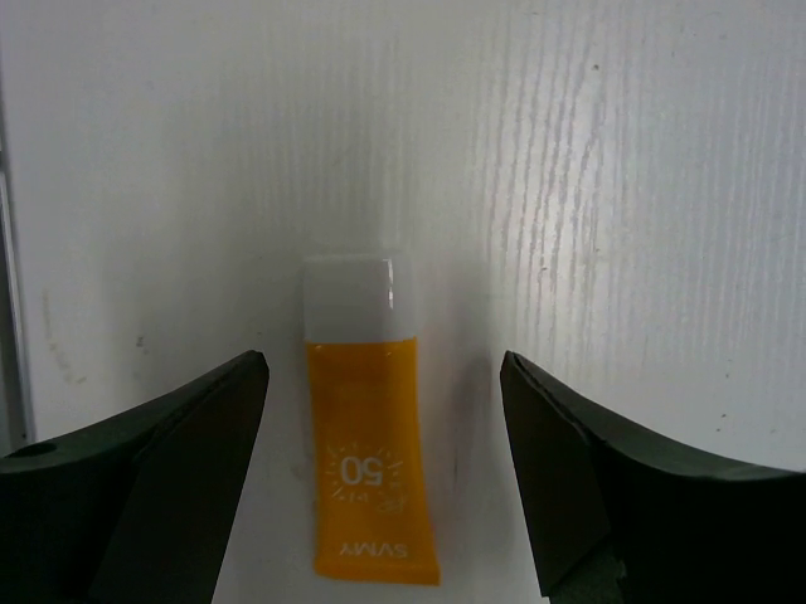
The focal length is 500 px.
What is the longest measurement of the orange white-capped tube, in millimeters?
113
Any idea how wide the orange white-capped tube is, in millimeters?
33
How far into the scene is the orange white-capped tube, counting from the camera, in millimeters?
162
